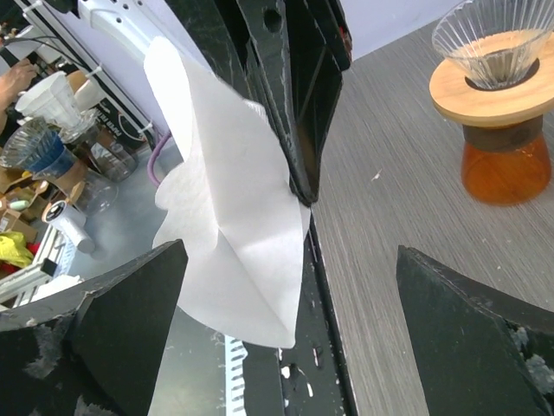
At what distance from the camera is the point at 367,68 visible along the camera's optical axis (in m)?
0.681

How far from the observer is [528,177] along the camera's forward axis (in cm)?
36.4

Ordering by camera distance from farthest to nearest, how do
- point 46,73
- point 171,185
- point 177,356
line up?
point 46,73 → point 177,356 → point 171,185

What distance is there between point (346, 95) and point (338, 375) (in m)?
0.471

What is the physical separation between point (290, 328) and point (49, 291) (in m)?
0.667

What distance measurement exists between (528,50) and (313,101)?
0.647 feet

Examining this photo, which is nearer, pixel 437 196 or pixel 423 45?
pixel 437 196

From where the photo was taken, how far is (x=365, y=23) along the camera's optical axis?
726 millimetres

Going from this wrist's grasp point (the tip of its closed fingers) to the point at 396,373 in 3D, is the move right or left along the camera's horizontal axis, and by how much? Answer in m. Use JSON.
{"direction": "right", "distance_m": 0.106}

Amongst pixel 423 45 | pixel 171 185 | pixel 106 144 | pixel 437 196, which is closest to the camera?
pixel 171 185

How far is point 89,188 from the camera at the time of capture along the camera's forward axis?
81.9 cm

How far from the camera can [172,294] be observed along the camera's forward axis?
138 millimetres

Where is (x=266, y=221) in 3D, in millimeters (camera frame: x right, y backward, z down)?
(-5, -165, 6)

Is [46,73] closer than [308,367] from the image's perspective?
No

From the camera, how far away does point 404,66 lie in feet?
2.076

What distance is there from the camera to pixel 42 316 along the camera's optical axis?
0.248 ft

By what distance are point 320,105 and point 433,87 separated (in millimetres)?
201

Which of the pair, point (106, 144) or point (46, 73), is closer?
point (46, 73)

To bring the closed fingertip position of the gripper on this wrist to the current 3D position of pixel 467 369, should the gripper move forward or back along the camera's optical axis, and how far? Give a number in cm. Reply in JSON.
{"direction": "back", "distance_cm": 6.4}

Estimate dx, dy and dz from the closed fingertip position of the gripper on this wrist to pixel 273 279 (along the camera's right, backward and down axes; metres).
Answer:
(-0.006, -0.014, 0.014)

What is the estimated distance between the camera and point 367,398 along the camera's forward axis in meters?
0.342

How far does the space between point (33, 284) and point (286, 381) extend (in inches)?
22.84

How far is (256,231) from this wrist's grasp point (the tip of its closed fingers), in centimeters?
2.0

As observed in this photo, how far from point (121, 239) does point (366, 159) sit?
1.523 feet

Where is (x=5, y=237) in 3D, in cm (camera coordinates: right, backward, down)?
(-159.3, -226.5, 17.6)

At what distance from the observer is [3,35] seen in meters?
0.665

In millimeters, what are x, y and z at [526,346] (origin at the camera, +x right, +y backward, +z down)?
(44, -63, 24)
